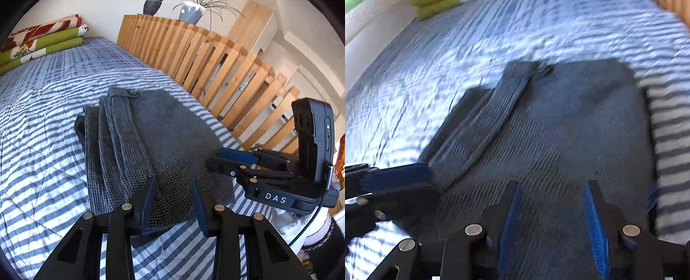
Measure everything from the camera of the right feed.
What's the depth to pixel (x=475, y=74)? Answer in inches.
17.9 inches
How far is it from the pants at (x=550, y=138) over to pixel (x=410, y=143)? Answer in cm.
30.0 centimeters
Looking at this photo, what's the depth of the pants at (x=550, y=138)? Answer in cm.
20.0 centimeters
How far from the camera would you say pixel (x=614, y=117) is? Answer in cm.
19.1 centimeters
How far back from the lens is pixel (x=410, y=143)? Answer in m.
0.390 meters
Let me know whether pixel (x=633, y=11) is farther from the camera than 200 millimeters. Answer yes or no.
yes
